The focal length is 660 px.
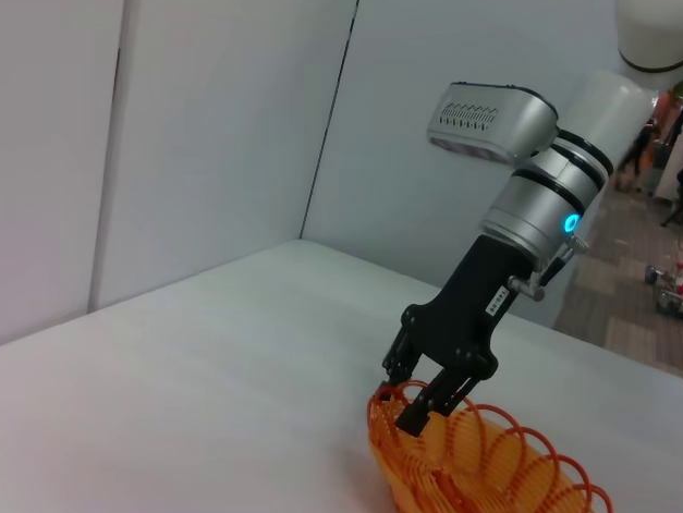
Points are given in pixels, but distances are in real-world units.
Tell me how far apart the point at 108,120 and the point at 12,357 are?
190 mm

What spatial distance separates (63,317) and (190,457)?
0.192m

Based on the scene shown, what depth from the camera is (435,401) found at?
1.353 feet

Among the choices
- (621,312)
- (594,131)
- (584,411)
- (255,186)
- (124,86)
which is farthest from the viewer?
(621,312)

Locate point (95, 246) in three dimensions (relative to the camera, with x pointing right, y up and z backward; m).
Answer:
(-0.204, 0.008, -0.551)

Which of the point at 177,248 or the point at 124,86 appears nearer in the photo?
the point at 124,86

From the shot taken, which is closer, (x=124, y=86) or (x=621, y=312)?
(x=124, y=86)

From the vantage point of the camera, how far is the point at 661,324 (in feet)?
8.421

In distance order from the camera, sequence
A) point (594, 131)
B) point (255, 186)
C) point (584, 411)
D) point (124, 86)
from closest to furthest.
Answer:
point (594, 131) → point (124, 86) → point (584, 411) → point (255, 186)

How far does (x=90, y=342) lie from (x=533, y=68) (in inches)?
23.22

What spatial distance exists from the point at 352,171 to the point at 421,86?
5.77 inches

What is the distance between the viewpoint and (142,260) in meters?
0.617

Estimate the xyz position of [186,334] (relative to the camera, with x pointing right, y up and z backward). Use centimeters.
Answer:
(-13.7, -6.9, -58.5)

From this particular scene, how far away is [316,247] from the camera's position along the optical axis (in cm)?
91.7

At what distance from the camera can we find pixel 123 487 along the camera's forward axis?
15.50 inches

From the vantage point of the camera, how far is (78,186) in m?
0.507

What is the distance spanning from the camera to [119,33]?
48.8 cm

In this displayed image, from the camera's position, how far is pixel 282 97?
29.71 inches

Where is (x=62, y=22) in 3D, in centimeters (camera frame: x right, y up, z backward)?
(-18.4, 15.5, -43.9)

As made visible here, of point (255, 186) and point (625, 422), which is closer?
point (625, 422)

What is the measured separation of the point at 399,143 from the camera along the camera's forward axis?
0.887m

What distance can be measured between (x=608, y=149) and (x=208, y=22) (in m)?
0.353

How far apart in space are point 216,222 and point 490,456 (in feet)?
1.299
